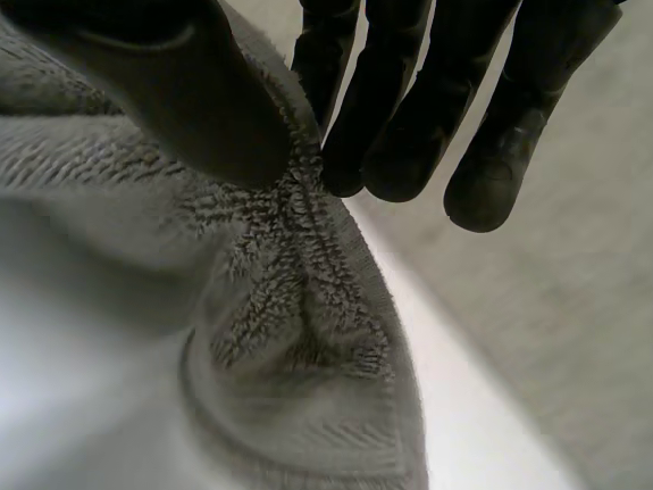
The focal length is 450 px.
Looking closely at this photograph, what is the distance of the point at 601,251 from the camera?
59.7 cm

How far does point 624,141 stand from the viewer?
564mm

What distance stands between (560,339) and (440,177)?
293mm

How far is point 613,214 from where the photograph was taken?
22.92 inches

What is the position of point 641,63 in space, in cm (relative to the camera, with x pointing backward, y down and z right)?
(-54.2, -22.9, 39.6)

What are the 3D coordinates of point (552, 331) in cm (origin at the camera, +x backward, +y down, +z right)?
(-64.3, 12.5, 32.8)

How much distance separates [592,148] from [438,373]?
364mm

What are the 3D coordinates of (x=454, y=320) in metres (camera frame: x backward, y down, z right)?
(-0.707, 0.118, 0.203)

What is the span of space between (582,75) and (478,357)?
0.427m

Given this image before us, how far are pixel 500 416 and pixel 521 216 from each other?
11.15 inches

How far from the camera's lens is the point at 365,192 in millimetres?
750

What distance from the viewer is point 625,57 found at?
0.548m

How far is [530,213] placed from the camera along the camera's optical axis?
631 mm

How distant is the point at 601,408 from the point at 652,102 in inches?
16.54

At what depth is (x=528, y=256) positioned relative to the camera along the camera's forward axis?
64.2 cm

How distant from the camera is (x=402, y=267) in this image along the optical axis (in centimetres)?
71.5

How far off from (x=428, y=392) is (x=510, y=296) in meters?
0.206

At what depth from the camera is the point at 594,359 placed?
0.622m
